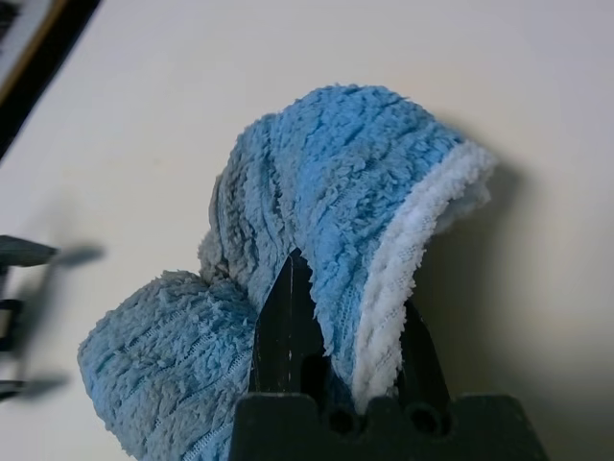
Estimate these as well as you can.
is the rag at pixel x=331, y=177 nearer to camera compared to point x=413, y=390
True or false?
false
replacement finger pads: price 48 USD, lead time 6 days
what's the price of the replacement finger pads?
48 USD
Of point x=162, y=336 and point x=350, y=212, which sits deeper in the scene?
point x=162, y=336
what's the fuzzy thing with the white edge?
It's a blue cloth with a white trim.
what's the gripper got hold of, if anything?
a fluffy cloth
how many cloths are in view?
There is one cloth.
